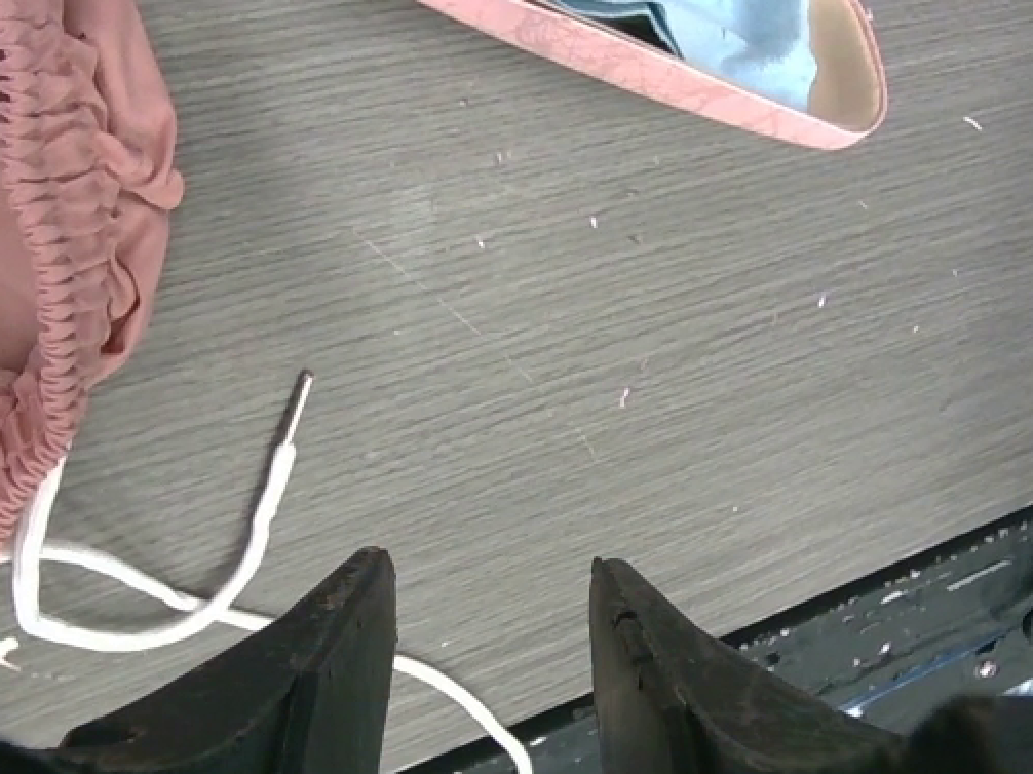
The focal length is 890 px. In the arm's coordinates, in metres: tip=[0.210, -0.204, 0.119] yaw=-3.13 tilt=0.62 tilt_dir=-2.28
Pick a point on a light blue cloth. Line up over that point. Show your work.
Light blue cloth: at (723, 9)
Spot straight below the gripper: (324, 383)
Error right in the image: about 0.106 m
Error up in the image: about 0.091 m
Image right, in the arm's axes = (cos(yaw), sin(yaw)) = (cos(-3.13), sin(-3.13)) = (-1.000, -0.012)
Image up, in the arm's axes = (-sin(yaw), cos(yaw)) = (0.012, -1.000)
Move = error right * image right + error up * image up = 0.106 * (-1.000, -0.012) + 0.091 * (0.012, -1.000) = (-0.105, -0.092) m
New position = tip + move = (0.210, -0.204) + (-0.105, -0.092) = (0.105, -0.296) m
Distance to move = sqrt((-0.105)^2 + (-0.092)^2) = 0.140 m
Lined up before moving (within 0.02 m)? 0.140 >= 0.02, so no
